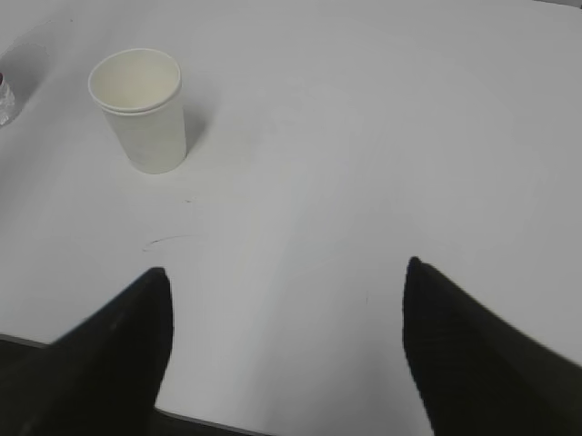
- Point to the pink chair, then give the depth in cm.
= No pink chair in view.
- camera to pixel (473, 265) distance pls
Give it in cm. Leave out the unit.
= 37.1
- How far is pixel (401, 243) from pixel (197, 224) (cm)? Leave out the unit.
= 17.5
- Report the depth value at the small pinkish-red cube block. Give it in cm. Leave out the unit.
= Not in the image.
